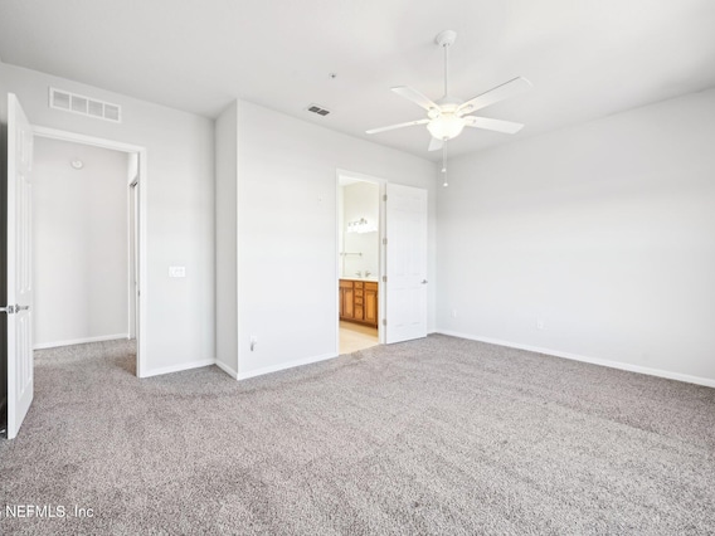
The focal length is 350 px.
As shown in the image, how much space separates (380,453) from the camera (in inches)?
88.0

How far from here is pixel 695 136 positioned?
11.5 feet

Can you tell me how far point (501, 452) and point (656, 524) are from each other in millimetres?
777

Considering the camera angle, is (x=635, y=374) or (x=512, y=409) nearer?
(x=512, y=409)

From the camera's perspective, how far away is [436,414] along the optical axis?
2.81m

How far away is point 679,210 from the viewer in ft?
11.9

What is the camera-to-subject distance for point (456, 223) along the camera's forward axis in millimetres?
5652

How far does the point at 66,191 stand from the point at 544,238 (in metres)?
6.74

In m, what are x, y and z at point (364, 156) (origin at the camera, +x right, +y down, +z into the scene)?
(0.10, -1.54, 4.81)

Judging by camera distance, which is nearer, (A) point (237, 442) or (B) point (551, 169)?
(A) point (237, 442)

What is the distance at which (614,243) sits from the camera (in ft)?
13.2

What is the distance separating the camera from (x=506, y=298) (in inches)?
199

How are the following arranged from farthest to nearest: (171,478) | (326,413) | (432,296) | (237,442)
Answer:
(432,296), (326,413), (237,442), (171,478)

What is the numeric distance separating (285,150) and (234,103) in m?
0.68

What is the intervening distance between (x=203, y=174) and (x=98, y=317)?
3.09m

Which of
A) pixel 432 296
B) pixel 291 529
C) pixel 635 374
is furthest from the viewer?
pixel 432 296

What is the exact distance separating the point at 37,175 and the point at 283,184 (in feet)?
12.1

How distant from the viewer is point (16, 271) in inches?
95.7

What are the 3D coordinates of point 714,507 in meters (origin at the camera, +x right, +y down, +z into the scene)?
(1.81, 1.22, 1.76)

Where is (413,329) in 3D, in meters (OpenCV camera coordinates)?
(0.88, 0.96, 5.46)

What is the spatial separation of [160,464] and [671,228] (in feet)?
16.5

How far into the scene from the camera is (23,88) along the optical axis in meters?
3.06

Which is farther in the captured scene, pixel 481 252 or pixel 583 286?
pixel 481 252
